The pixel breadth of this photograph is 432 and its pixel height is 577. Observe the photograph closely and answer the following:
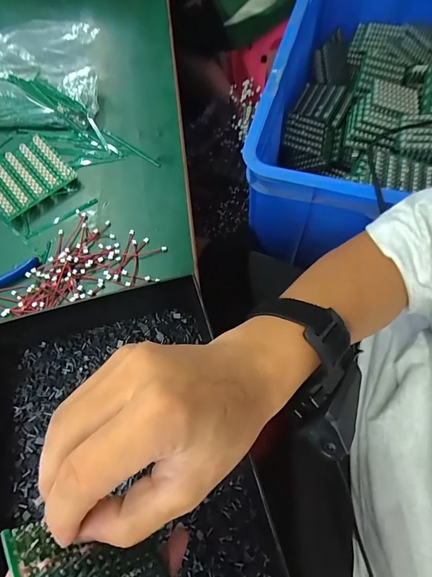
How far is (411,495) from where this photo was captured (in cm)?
32.9

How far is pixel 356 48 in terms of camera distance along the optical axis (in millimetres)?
736

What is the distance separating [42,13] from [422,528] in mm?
916

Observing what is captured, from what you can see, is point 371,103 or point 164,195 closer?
point 164,195

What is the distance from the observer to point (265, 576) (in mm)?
237

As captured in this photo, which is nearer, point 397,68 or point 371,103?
point 371,103

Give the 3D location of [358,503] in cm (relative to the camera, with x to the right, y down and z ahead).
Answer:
(15.0, 22.6, 37.3)

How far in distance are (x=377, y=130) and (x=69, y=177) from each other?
49.3cm

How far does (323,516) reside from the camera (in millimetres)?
406

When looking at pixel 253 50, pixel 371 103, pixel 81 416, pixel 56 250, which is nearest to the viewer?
pixel 81 416

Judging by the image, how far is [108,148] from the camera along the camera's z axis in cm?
40.6

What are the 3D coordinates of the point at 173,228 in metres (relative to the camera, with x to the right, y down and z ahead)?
(-0.045, -0.063, 0.363)

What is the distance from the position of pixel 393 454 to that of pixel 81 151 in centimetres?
47.2

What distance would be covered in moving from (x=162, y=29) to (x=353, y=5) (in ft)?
1.49

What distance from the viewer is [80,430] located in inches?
5.54

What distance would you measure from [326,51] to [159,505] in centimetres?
86.1

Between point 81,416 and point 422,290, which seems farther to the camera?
point 422,290

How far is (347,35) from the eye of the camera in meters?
0.84

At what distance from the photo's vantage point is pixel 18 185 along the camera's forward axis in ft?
1.24

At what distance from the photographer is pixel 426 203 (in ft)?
0.87

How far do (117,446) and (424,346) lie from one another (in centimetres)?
35.6

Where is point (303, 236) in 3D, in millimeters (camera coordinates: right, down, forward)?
(142, -85, 569)

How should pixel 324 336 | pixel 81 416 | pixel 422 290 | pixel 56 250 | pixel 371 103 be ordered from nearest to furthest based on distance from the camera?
pixel 81 416 → pixel 324 336 → pixel 422 290 → pixel 56 250 → pixel 371 103
